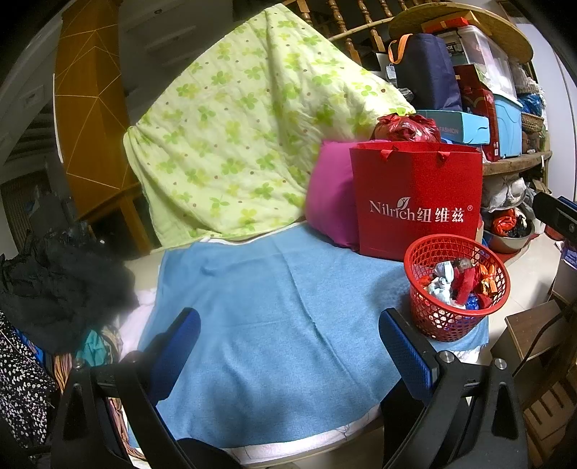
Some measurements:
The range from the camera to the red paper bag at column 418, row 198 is 0.430 metres.
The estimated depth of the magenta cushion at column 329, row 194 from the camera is 0.715 metres.
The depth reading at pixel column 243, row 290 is 0.660 metres.
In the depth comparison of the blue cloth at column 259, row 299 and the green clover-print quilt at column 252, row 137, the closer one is the blue cloth.
